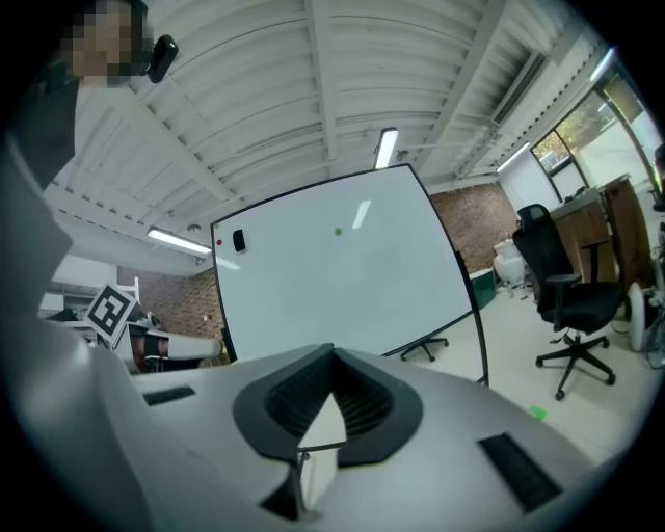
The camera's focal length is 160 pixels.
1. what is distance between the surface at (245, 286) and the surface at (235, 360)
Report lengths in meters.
Estimated: 0.378 meters.
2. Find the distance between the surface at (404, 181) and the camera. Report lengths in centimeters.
Roughly 78.0 centimeters.
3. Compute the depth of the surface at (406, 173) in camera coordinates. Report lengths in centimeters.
79.1 centimeters or so.
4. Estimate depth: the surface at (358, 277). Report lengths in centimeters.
About 68.8 centimeters from the camera.
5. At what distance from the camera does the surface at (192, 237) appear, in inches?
Close to 84.0 inches.
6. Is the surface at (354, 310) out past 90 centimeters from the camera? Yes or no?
No.
